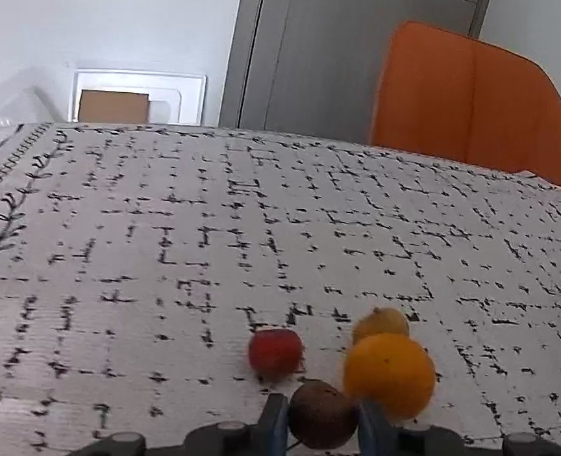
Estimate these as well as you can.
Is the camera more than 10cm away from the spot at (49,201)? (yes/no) Yes.
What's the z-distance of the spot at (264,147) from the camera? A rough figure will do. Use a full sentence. The spot at (264,147) appears at a camera distance of 46cm.
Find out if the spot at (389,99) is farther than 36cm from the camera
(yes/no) Yes.
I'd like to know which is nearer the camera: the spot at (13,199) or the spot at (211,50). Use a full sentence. From the camera's viewpoint, the closer of the spot at (13,199) and the spot at (211,50) is the spot at (13,199).
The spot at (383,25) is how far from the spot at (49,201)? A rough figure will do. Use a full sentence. A straight line from the spot at (49,201) to the spot at (383,25) would be 156cm long.
